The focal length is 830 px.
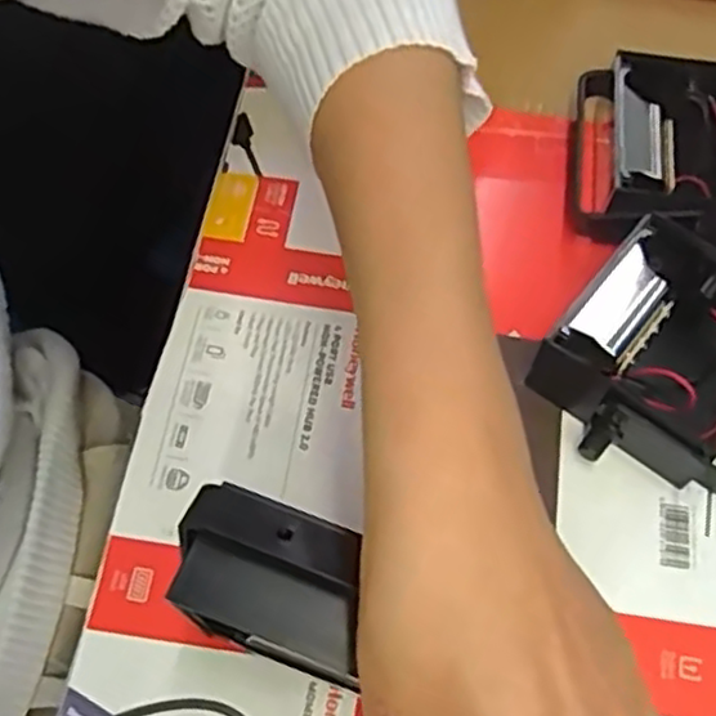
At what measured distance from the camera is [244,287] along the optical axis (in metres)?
0.385

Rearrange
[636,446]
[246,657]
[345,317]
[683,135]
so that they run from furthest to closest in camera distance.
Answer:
1. [683,135]
2. [345,317]
3. [636,446]
4. [246,657]

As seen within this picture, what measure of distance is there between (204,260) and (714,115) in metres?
0.258

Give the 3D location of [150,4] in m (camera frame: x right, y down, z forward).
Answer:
(-0.067, -0.113, 0.277)

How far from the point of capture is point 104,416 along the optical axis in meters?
0.459

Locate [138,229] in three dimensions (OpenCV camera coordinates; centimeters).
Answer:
(-30.0, -17.3, 115.4)

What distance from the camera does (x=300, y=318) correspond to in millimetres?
378

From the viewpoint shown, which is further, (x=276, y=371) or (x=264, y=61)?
(x=276, y=371)

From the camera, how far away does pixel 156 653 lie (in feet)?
1.008

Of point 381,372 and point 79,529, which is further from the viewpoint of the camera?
point 79,529

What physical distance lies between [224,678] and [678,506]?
0.196 meters

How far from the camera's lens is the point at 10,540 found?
14.15 inches

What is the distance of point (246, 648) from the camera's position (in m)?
0.306

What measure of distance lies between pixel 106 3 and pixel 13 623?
248 millimetres

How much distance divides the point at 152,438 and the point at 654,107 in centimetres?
28.6

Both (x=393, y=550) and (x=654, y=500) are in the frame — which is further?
(x=654, y=500)

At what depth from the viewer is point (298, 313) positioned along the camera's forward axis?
0.379 metres

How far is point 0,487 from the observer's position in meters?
0.372

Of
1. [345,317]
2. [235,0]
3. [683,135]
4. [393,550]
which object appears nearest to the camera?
[393,550]

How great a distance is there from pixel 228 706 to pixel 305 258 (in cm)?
20.2

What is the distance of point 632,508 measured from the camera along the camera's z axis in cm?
33.7

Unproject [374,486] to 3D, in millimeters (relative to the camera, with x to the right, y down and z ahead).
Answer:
(4, 31, 199)

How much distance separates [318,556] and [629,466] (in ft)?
0.561
